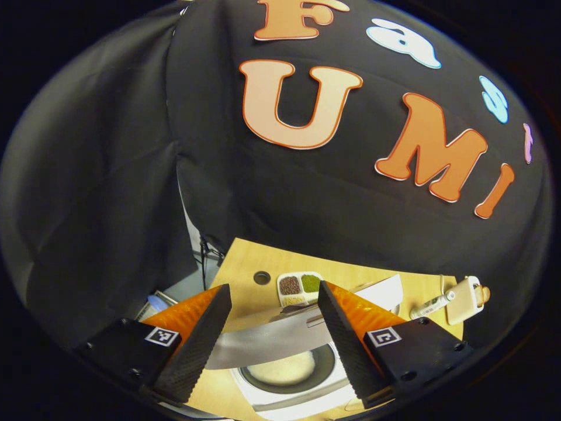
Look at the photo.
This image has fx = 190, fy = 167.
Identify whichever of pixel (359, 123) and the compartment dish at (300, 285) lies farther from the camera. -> the compartment dish at (300, 285)
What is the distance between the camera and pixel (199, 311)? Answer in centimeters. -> roughly 9.6 centimeters
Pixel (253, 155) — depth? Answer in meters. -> roughly 0.541 meters
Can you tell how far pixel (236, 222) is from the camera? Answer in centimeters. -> roughly 79.5 centimeters
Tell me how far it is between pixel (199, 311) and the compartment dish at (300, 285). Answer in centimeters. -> roughly 48.1 centimeters
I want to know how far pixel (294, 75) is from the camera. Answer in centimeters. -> roughly 34.6 centimeters
